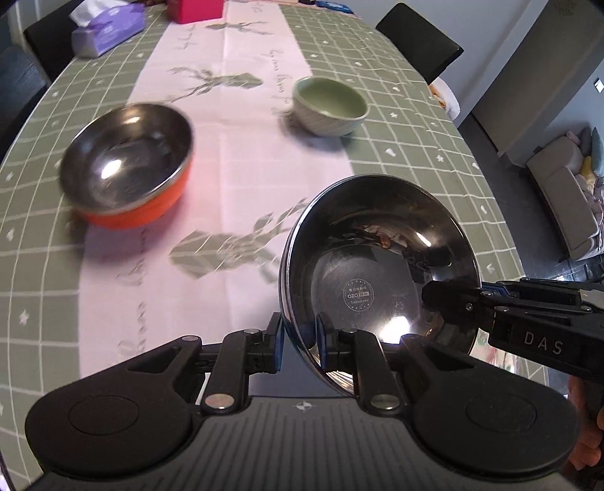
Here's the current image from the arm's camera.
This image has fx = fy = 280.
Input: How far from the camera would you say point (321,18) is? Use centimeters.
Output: 62.2 cm.
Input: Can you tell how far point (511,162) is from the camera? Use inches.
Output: 75.8 in.
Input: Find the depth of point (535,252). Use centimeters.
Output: 154.4 cm.
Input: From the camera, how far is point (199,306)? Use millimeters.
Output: 221 mm.
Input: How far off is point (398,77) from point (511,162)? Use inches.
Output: 87.7 in.
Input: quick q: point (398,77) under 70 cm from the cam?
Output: Yes.
